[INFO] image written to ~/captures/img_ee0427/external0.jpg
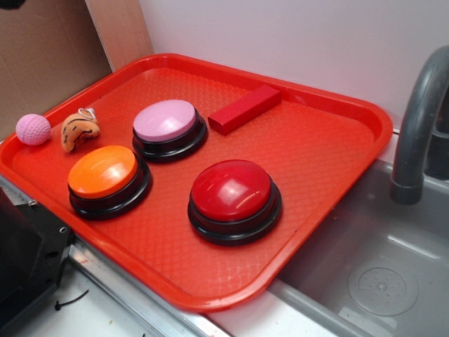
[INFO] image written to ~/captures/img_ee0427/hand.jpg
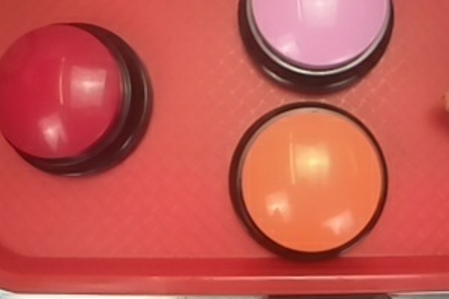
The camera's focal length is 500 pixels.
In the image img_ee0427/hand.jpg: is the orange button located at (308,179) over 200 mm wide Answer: no
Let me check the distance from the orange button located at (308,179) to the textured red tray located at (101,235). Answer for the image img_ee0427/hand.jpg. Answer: roughly 125 mm
